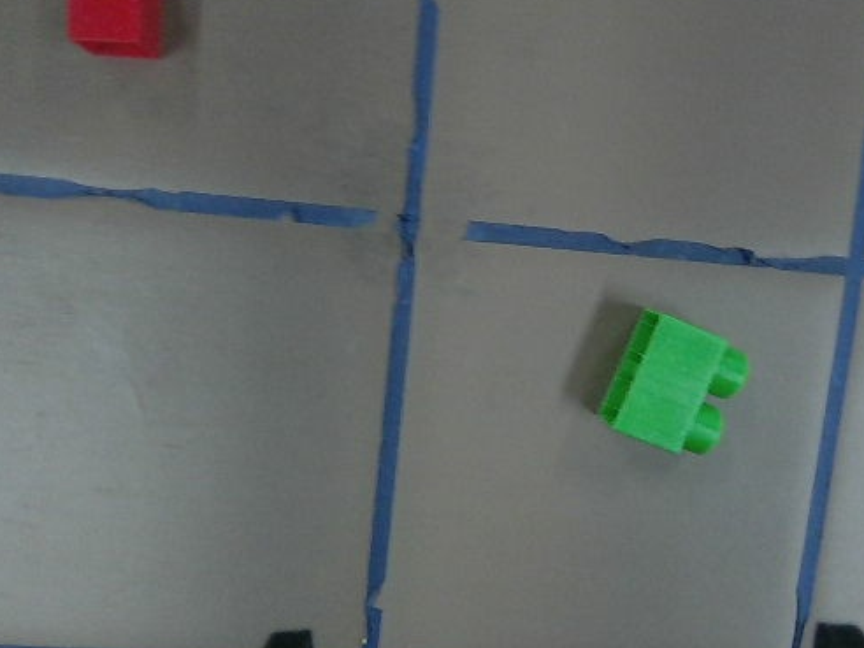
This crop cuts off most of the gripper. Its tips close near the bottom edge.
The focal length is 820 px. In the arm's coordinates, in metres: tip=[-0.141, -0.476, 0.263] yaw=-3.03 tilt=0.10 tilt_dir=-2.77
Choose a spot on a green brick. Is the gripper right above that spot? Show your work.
Green brick: at (676, 362)
Where the gripper would land: (474, 419)
Error right in the picture ≈ 0.098 m
Error up in the picture ≈ 0.031 m
Picture right, in the arm's axes = (cos(yaw), sin(yaw)) = (cos(-3.03), sin(-3.03)) = (-0.994, -0.111)
Picture up, in the arm's axes = (-sin(yaw), cos(yaw)) = (0.111, -0.994)
Move = error right * picture right + error up * picture up = 0.098 * (-0.994, -0.111) + 0.031 * (0.111, -0.994) = (-0.094, -0.042) m
Goal = tip + move = (-0.141, -0.476) + (-0.094, -0.042) = (-0.235, -0.518) m
Distance to move = sqrt((-0.094)^2 + (-0.042)^2) = 0.103 m
Lined up (within 0.02 m)? 0.103 >= 0.02, so no
